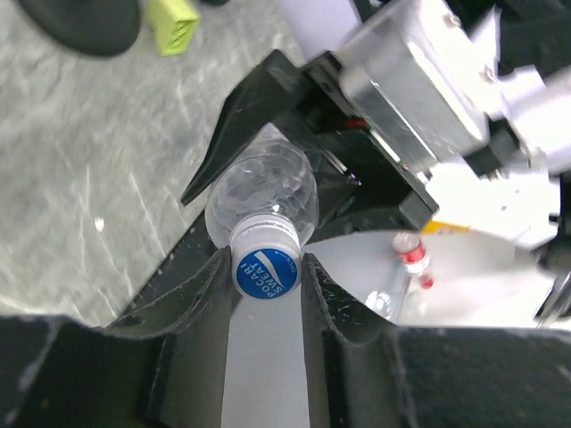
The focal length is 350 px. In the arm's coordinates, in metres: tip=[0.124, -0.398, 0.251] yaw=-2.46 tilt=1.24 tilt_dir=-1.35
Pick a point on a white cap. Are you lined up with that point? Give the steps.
White cap: pixel (264, 241)
Where the gripper would land if lowered straight down: (61, 256)
Offset right in the picture ~ -0.011 m (measured parallel to the ground, though from here the point appears right of the landing spot)
Offset up in the picture ~ 0.007 m
Picture right, in the arm's axes = (cos(yaw), sin(yaw)) = (cos(-2.46), sin(-2.46)) = (-0.777, -0.630)
Picture up, in the arm's axes = (-sin(yaw), cos(yaw)) = (0.630, -0.777)
Move = offset right * picture right + offset up * picture up = -0.011 * (-0.777, -0.630) + 0.007 * (0.630, -0.777) = (0.013, 0.001) m
Goal = tip + move = (0.124, -0.398) + (0.013, 0.001) = (0.137, -0.397) m
Distance to move = sqrt(0.013**2 + 0.001**2) = 0.013 m
Lined up (within 0.02 m)? 0.013 < 0.02, so yes
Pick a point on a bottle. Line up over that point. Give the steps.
Bottle: pixel (262, 207)
Where the gripper would land if lowered straight down: (61, 256)
Offset right in the picture ~ 0.012 m
Offset up in the picture ~ 0.025 m
Picture right, in the arm's axes = (cos(yaw), sin(yaw)) = (cos(-2.46), sin(-2.46)) = (-0.777, -0.630)
Picture up, in the arm's axes = (-sin(yaw), cos(yaw)) = (0.630, -0.777)
Move = offset right * picture right + offset up * picture up = 0.012 * (-0.777, -0.630) + 0.025 * (0.630, -0.777) = (0.006, -0.027) m
Goal = tip + move = (0.124, -0.398) + (0.006, -0.027) = (0.130, -0.425) m
Distance to move = sqrt(0.006**2 + (-0.027)**2) = 0.028 m
Lined up already (within 0.02 m)? 0.028 >= 0.02, so no
